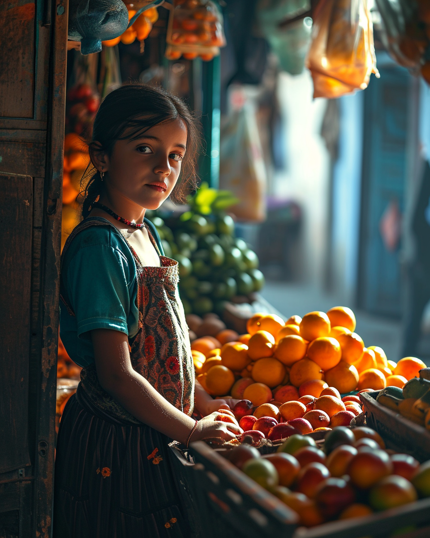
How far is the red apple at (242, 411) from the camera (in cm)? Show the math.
Opposite edges: (233, 412), (252, 404)
Physical span ≈ 7.6 cm
Span in the image = √((252 − 233)² + (412 − 404)²) = 21 px
Focal length ≈ 520 px
Distance from the camera = focal length × physical span / span in the image = 520 × 7.6 / 21 = 188.2 cm
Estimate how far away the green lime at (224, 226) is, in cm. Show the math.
Opposite edges: (225, 214), (225, 234)
Physical span ≈ 15.6 cm
Span in the image = 234 − 214 = 20 px
Distance from the camera = focal length × physical span / span in the image = 520 × 15.6 / 20 = 405.6 cm
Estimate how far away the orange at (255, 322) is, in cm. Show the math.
Opposite edges: (262, 312), (251, 335)
Physical span ≈ 12.1 cm
Span in the image = √((262 − 251)² + (335 − 312)²) = 25 px
Distance from the camera = focal length × physical span / span in the image = 520 × 12.1 / 25 = 251.7 cm
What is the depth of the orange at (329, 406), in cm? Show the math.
Opposite edges: (320, 396), (344, 410)
Physical span ≈ 9.4 cm
Span in the image = √((344 − 320)² + (410 − 396)²) = 28 px
Distance from the camera = focal length × physical span / span in the image = 520 × 9.4 / 28 = 174.6 cm
